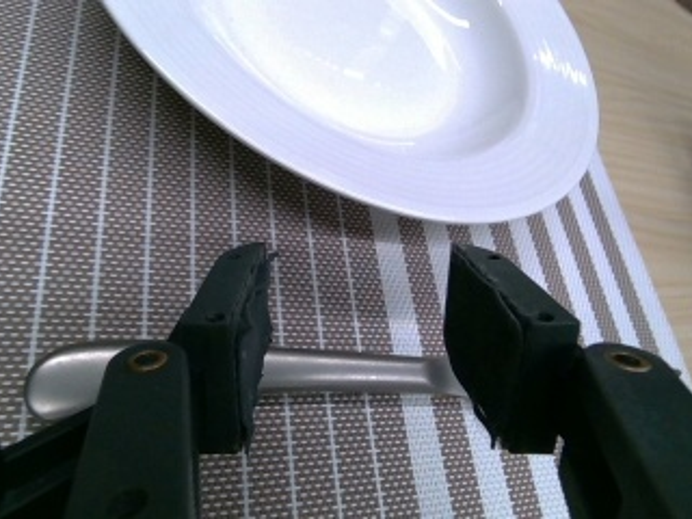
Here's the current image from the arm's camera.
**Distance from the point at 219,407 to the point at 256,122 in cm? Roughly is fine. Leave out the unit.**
8

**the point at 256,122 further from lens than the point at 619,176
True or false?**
False.

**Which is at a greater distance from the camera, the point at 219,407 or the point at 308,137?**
point at 308,137

